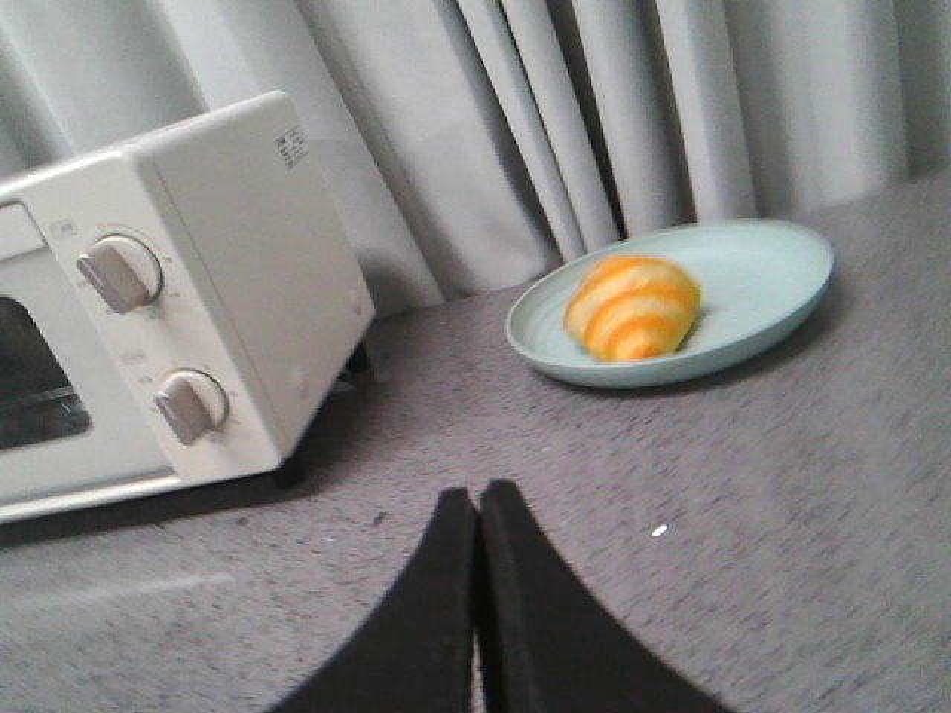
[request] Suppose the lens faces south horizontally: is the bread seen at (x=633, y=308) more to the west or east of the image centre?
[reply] west
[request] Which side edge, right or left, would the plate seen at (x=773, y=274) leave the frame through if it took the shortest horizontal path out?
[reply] right
